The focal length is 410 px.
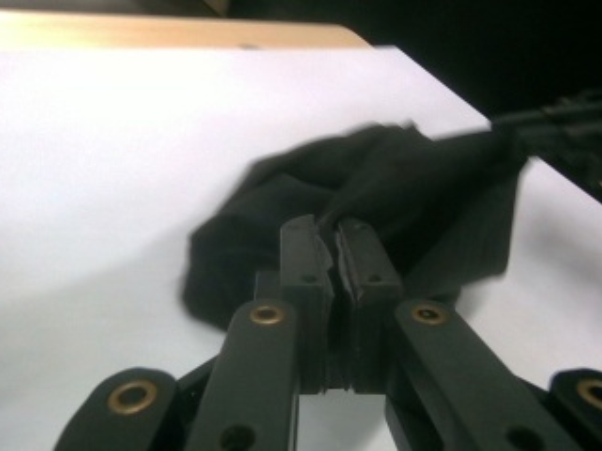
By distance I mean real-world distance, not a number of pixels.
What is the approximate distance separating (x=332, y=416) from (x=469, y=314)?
0.139 meters

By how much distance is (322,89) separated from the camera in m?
0.443

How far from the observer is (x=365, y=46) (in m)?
0.650

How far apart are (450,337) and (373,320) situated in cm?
1.5

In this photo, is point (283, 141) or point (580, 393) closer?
point (580, 393)

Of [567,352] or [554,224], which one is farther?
[554,224]

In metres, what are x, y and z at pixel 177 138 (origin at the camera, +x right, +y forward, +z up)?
(-0.092, 0.301, 0.065)

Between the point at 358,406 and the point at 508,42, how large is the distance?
0.801 metres

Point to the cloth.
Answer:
[375,188]

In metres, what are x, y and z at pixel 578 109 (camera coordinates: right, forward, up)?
(0.208, 0.314, 0.087)

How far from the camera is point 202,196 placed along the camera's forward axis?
271 millimetres

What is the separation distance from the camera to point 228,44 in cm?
48.1

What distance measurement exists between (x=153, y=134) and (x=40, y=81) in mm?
89

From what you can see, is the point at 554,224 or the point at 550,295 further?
the point at 554,224

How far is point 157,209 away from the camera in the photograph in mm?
249

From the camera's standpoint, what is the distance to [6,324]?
17.5 centimetres

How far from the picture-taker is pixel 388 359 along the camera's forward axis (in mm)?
76

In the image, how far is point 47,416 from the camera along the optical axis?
0.159 metres
